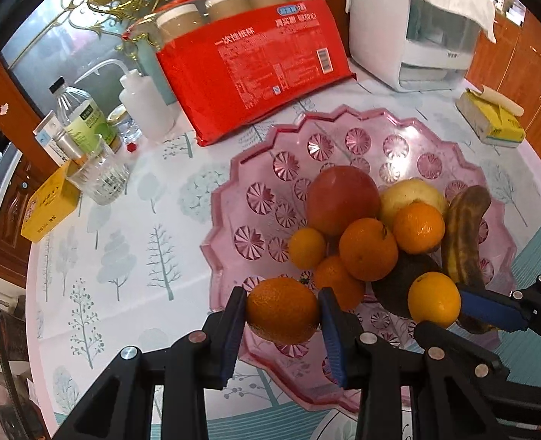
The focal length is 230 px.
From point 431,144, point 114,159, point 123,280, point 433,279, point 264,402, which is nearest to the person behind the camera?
point 433,279

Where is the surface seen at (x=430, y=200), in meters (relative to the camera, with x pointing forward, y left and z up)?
(0.160, -0.133, 0.018)

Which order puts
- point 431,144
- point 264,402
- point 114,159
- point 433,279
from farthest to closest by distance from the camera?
1. point 114,159
2. point 431,144
3. point 264,402
4. point 433,279

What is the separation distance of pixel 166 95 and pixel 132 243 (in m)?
0.320

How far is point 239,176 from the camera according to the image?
197mm

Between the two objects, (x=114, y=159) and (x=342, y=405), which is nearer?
(x=342, y=405)

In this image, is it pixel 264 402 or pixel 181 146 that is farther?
pixel 181 146

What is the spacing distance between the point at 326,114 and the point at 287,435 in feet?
1.040

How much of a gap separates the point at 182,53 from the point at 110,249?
265 mm

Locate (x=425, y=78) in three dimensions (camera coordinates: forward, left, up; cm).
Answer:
(31.1, -29.2, 28.0)

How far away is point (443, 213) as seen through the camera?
150mm

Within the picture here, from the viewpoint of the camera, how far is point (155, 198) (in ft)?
0.943

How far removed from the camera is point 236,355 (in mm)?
83

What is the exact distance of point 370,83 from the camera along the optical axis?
0.351 meters

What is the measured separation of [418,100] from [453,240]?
1.110ft

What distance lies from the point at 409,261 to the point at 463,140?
0.966 ft

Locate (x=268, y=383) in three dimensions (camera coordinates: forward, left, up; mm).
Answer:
(171, 3, -146)

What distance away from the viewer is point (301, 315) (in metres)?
0.099

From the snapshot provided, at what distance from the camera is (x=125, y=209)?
0.289m

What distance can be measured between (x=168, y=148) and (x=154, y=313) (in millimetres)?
248

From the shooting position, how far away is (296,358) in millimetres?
135

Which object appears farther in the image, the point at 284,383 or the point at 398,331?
the point at 398,331

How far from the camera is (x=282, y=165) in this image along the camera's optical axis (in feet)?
0.721
